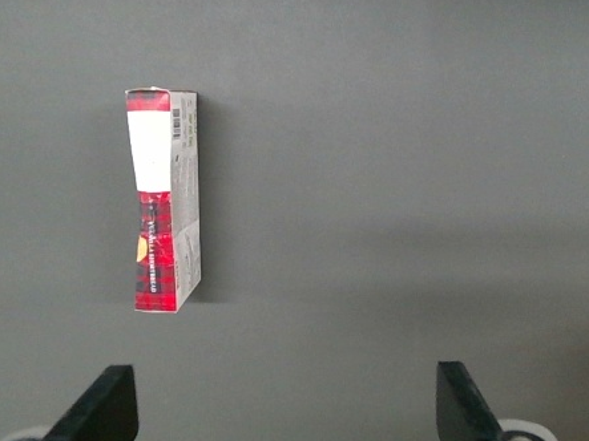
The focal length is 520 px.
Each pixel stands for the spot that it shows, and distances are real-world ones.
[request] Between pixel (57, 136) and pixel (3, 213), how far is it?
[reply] 10.6 cm
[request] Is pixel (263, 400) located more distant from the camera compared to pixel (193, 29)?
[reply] Yes
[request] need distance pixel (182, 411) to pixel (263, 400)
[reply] 9.6 cm
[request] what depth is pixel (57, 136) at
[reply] 54.7 cm
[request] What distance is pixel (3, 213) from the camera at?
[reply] 56.8 cm
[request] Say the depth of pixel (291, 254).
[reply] 56.5 cm
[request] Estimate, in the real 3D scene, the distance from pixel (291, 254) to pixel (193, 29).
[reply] 25.4 cm
